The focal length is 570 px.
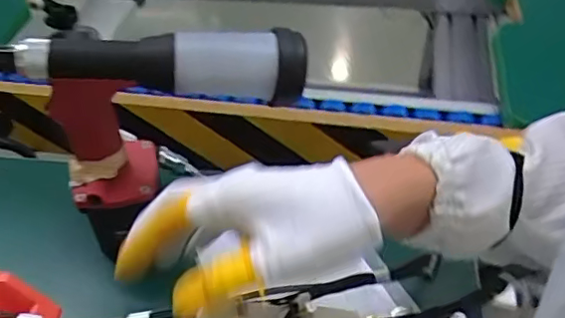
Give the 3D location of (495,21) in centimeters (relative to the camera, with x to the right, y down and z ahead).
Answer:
(37.4, -24.4, 105.3)

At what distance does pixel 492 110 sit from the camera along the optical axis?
0.728m

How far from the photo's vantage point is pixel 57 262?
0.783 meters

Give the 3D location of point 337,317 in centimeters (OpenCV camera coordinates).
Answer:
(3.5, 10.1, 37.4)

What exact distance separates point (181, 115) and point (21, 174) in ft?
0.742

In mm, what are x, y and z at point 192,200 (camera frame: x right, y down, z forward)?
(-53, 25, 335)

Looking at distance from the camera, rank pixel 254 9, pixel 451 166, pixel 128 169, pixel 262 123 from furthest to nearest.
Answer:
1. pixel 254 9
2. pixel 262 123
3. pixel 128 169
4. pixel 451 166

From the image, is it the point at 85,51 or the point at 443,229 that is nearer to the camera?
the point at 443,229

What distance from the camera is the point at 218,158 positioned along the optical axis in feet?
2.511

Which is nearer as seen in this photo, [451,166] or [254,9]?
[451,166]

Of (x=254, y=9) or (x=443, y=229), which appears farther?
(x=254, y=9)

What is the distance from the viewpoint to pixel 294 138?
0.711m

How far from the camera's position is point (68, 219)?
2.519ft

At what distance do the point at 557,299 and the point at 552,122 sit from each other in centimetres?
15.5

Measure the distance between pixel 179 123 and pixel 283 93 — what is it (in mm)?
296

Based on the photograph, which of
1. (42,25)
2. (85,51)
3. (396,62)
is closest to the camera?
(85,51)

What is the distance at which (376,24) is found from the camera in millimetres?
1244

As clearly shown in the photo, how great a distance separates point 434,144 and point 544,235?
96 mm

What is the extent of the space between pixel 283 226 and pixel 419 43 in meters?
1.028

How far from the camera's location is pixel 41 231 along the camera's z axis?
2.489 feet

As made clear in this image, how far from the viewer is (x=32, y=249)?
0.762m

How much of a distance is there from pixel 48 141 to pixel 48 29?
309mm

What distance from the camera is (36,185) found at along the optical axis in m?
0.727
